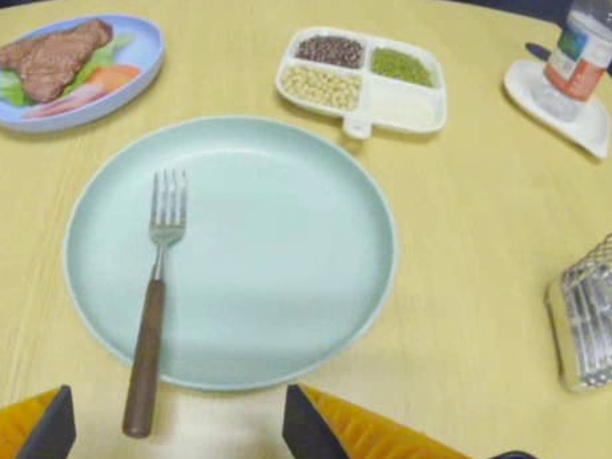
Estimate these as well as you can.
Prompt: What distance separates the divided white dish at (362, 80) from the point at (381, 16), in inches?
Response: 9.3

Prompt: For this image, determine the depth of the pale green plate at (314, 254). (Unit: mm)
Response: 274

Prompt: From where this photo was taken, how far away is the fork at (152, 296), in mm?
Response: 216

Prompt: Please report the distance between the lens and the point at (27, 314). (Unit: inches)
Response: 8.7

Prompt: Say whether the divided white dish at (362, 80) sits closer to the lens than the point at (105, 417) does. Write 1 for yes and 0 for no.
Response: 0

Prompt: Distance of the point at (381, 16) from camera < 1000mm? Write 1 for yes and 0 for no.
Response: 1

